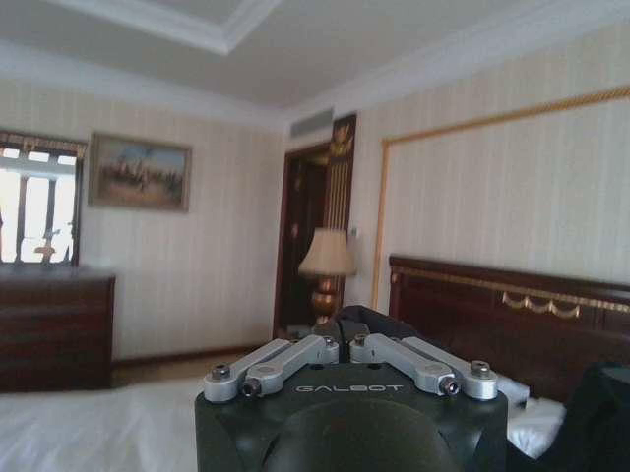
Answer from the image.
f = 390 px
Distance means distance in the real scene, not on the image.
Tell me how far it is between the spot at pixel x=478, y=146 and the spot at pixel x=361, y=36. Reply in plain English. distance from the spot at pixel x=478, y=146 to the spot at pixel x=361, y=36 is roughly 0.95 m
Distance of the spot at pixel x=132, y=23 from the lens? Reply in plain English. The spot at pixel x=132, y=23 lies at roughly 2.26 m from the camera.
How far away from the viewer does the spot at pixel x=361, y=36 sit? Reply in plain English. The spot at pixel x=361, y=36 lies at roughly 2.29 m from the camera.
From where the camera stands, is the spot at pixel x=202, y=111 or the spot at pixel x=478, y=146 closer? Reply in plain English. The nearer to the camera, of the spot at pixel x=202, y=111 and the spot at pixel x=478, y=146, is the spot at pixel x=478, y=146.
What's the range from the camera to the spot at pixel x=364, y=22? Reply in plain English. The camera depth at the spot at pixel x=364, y=22 is 2.13 m.
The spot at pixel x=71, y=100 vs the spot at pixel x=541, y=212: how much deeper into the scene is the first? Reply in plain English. The spot at pixel x=71, y=100 is more remote from the camera than the spot at pixel x=541, y=212 by 1.16 m.
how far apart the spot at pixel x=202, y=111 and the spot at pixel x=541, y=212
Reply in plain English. The distance from the spot at pixel x=202, y=111 to the spot at pixel x=541, y=212 is 2.90 m.
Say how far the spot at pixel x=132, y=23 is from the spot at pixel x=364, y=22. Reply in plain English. The segment joining the spot at pixel x=132, y=23 and the spot at pixel x=364, y=22 has a length of 1.36 m.
